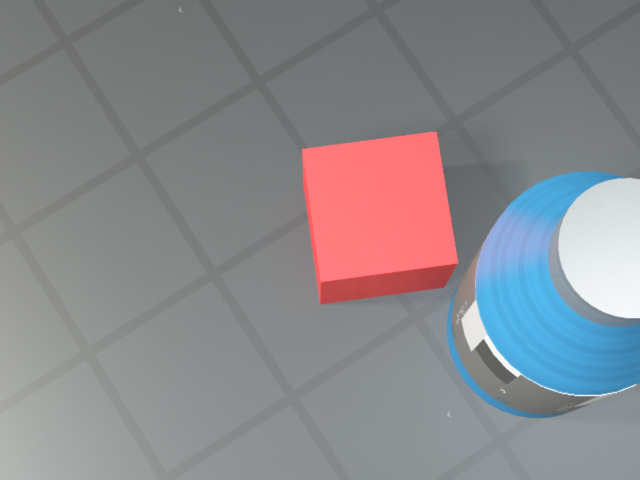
need distance the block near column 378, row 217 to point column 521, row 298
A) 0.047 m
B) 0.071 m
B
How far is the block near column 378, row 217 from where the picture was taken?
A) 0.195 m
B) 0.107 m
C) 0.354 m
D) 0.643 m
C
I'm checking: the bottle near column 553, row 298 further than 0.62 m from the camera?
A) Yes
B) No
B
Quick sanity check: point column 473, row 370 more than 0.65 m out from the camera?
A) Yes
B) No
B
